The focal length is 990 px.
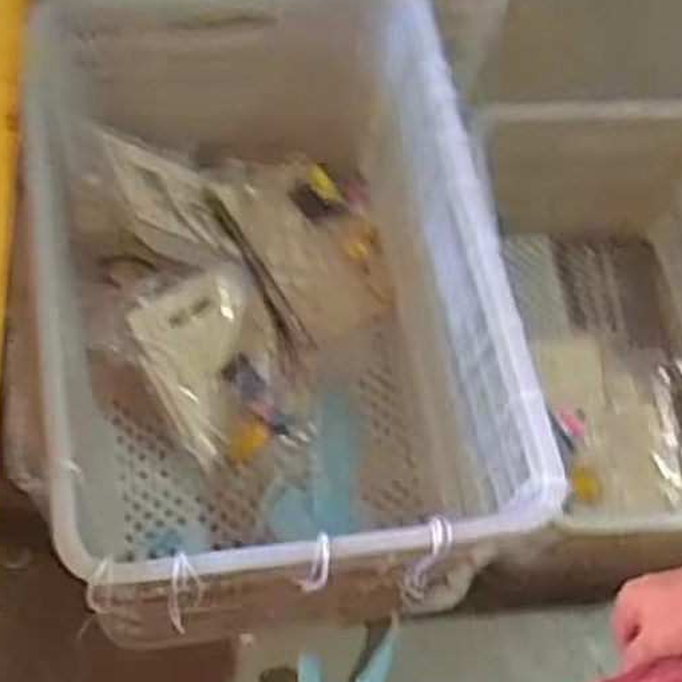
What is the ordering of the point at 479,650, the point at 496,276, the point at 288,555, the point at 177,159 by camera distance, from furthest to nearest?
the point at 479,650
the point at 177,159
the point at 496,276
the point at 288,555

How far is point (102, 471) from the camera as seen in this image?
1.124 meters

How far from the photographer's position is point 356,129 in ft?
4.152

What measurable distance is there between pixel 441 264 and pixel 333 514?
1.073 ft

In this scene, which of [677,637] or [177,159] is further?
[177,159]

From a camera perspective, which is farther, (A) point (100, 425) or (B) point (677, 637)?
(A) point (100, 425)

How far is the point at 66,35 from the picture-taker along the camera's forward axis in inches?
42.39

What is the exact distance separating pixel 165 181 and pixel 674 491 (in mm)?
811

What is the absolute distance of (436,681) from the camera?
4.448 feet

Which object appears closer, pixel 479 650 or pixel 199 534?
pixel 199 534

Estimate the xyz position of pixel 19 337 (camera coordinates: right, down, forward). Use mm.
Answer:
(-356, -3, 1073)

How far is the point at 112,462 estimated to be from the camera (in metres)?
1.130

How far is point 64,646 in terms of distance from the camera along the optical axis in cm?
126.5

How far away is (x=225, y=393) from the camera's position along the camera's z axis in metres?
1.113

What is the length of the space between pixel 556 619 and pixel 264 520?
51.5 centimetres

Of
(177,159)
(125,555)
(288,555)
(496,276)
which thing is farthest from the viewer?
(177,159)

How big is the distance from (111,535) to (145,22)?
1.840 feet

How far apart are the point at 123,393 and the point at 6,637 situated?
1.276 ft

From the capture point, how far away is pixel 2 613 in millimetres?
1246

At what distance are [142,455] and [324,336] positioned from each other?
261 millimetres

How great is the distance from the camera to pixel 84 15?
1.047m

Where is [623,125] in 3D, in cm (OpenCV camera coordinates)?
(38.9, -29.6, 143.7)

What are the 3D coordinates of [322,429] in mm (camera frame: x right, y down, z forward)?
(-22, 106, 1161)
